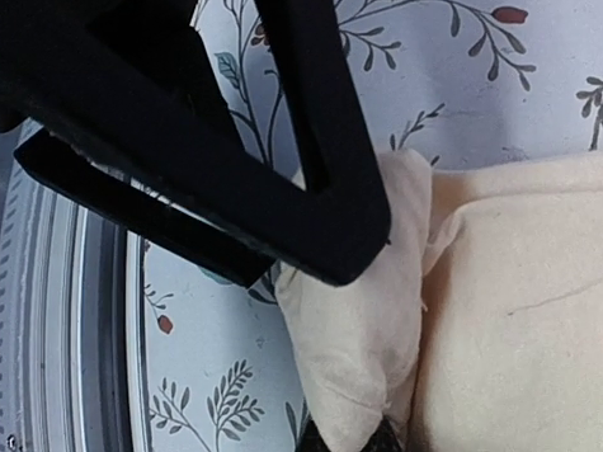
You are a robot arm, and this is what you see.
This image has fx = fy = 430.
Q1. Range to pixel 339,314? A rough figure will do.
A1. 8 cm

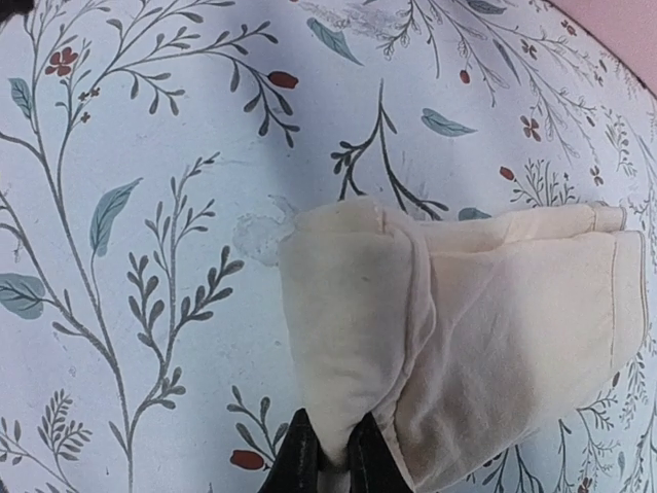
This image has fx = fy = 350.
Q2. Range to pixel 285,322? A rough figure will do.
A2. 11 cm

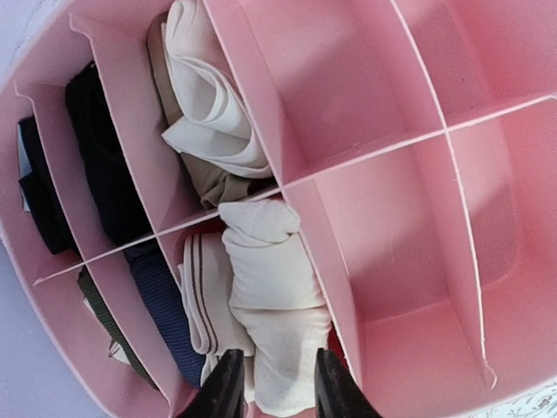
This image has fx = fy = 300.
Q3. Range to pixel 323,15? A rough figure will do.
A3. 13 cm

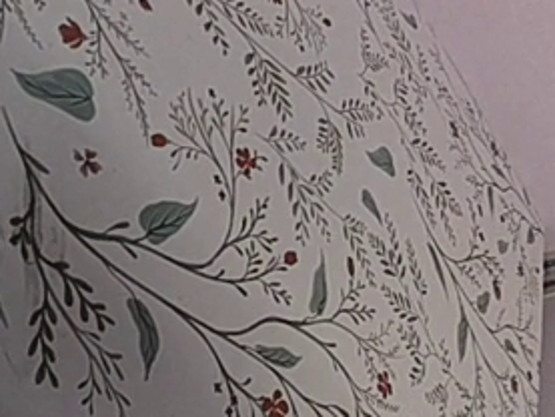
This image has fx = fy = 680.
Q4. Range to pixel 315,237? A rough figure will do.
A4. 33 cm

